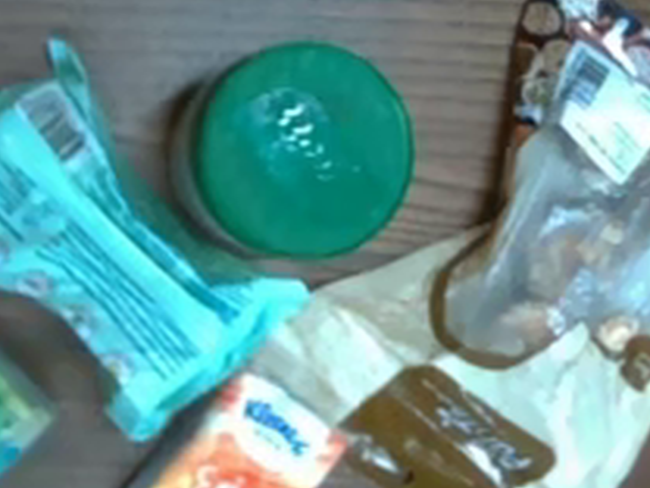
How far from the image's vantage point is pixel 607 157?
1.263 ft

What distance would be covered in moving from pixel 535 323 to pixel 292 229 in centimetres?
12.4

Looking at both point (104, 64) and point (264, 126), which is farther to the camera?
point (104, 64)

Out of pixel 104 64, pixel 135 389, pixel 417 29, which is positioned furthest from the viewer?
pixel 417 29

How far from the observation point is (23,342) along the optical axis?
1.224 feet

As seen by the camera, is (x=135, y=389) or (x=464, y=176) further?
(x=464, y=176)

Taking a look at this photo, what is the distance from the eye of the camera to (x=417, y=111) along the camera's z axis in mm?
402

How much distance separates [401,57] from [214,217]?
12.8cm

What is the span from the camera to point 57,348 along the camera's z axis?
376 millimetres

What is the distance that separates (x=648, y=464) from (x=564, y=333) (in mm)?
94

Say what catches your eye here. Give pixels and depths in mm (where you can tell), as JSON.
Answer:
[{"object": "green-lidded jar", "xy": [292, 145], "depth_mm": 305}, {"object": "crinkled clear snack bag", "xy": [617, 211]}, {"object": "long teal packet", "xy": [70, 236], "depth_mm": 342}]

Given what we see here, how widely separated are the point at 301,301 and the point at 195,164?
0.084 m

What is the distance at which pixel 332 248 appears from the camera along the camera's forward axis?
0.310 m

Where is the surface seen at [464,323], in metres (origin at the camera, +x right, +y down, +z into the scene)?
(0.052, 0.030, 0.373)

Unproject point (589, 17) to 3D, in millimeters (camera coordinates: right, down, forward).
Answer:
(106, -91, 398)

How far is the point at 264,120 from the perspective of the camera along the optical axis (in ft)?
0.994

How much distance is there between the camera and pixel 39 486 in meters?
0.377

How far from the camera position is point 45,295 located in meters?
0.342
